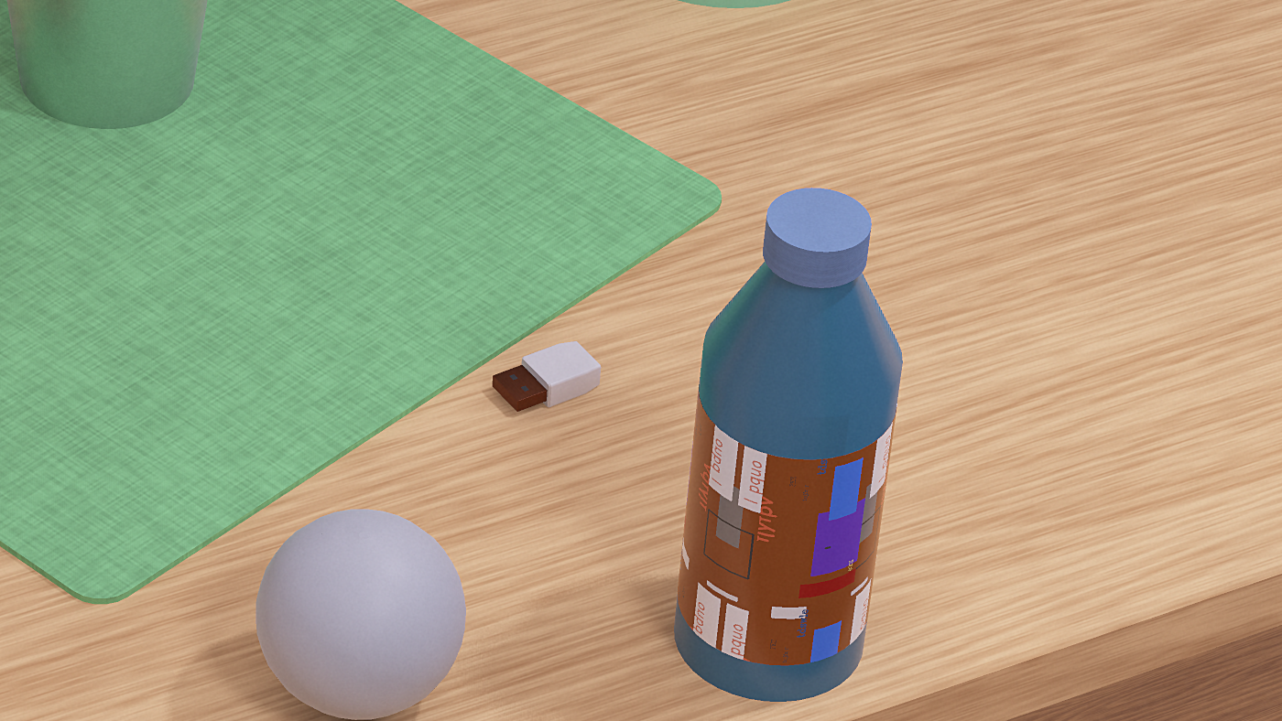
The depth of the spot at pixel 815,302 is 1.35 meters.
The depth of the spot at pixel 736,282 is 1.58 meters.
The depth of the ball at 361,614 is 1.37 meters.
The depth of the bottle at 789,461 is 1.37 meters.
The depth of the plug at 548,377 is 1.52 meters.
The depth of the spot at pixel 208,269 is 1.57 meters.
